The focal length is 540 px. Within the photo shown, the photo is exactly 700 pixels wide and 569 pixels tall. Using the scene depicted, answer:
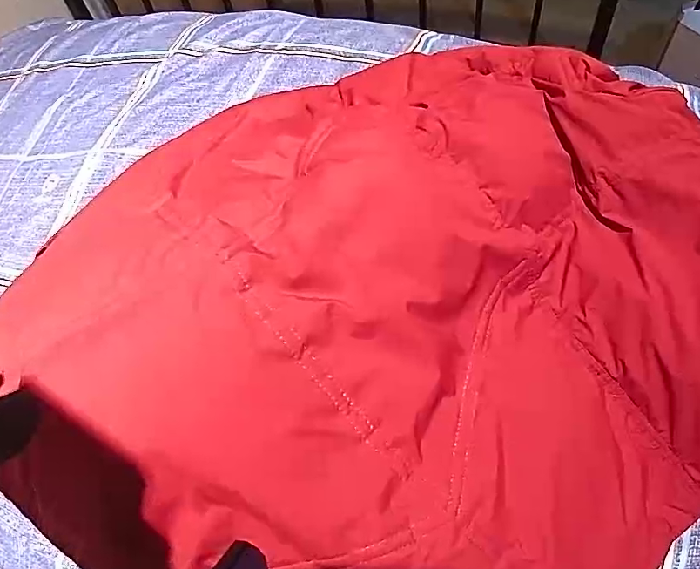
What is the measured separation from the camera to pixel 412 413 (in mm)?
230

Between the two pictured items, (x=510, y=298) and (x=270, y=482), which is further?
(x=510, y=298)

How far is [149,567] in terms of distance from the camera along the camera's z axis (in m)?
0.192

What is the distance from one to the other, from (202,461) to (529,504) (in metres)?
0.152

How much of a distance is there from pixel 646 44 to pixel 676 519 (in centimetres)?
128.5

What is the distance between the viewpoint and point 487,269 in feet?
0.890

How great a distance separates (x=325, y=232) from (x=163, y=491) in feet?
0.439

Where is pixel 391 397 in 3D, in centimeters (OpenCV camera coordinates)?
(1.8, 4.9, 22.9)

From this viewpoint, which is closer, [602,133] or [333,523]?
[333,523]

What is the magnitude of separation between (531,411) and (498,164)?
141 millimetres

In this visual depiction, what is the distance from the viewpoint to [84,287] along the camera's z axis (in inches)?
9.51

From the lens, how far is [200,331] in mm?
218

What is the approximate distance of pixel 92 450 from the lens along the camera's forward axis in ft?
0.645

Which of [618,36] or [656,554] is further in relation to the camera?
[618,36]

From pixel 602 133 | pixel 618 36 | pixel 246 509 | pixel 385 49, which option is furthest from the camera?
pixel 618 36

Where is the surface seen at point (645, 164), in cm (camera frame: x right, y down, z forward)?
(16.6, -7.7, 27.1)

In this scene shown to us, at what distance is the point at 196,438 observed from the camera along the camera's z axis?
19.7cm

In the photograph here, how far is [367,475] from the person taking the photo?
0.212m

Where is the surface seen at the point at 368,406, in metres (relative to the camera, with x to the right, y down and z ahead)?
(0.008, 0.052, 0.224)

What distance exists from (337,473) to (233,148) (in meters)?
0.222

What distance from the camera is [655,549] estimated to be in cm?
25.2

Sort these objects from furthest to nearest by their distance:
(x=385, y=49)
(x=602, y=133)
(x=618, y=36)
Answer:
(x=618, y=36), (x=385, y=49), (x=602, y=133)
